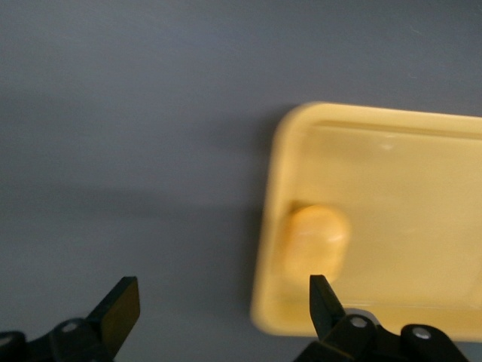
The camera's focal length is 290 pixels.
[request] How far is it, along the gripper's heading, from the fingertips to the tray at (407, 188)? Tell me briefly.
[reply] That'd be 153mm.
[request] What's the lateral misalignment of the tray relative to the jaws? Tell me briefly.
[reply] 186mm right, roughly.
[request] Which side of the fingers is the potato on, and how far over? Tell me briefly.
[reply] Probably 80mm right.
[request] How far in front of the tool tip does the potato sit along the tool axis, ignoring sideways offset? Tell me briefly.
[reply] It's 114mm.
